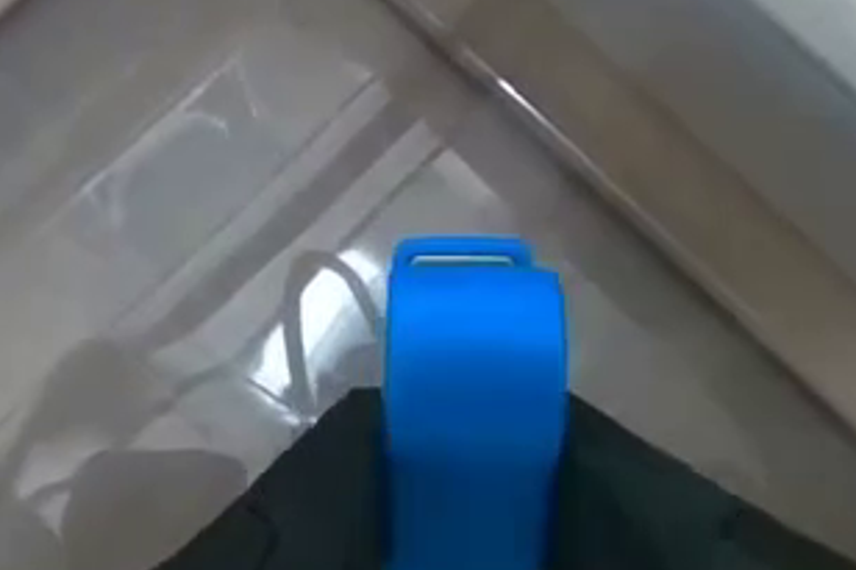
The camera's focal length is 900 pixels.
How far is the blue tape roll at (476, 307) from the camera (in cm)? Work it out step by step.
Physical size ≈ 1.8 cm
Edge pixels: (387, 414), (565, 414)
Apparent size = 565 - 387 = 178 px
Depth = focal length * physical size / apparent size = 900 * 1.8 / 178 = 9.1 cm
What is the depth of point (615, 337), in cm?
13.8
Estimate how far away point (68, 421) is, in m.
0.135
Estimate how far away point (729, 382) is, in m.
0.137
